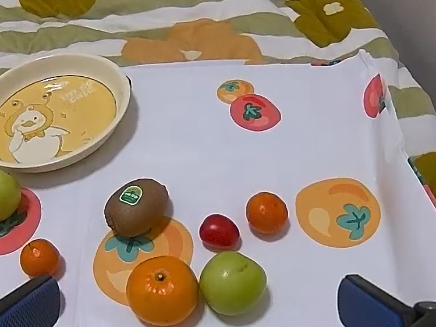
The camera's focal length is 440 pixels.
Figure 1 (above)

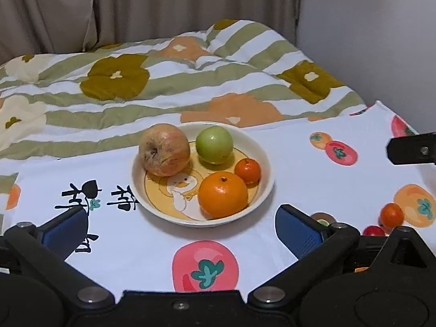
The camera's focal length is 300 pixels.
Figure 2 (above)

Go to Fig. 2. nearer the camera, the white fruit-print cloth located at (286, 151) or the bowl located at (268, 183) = the bowl
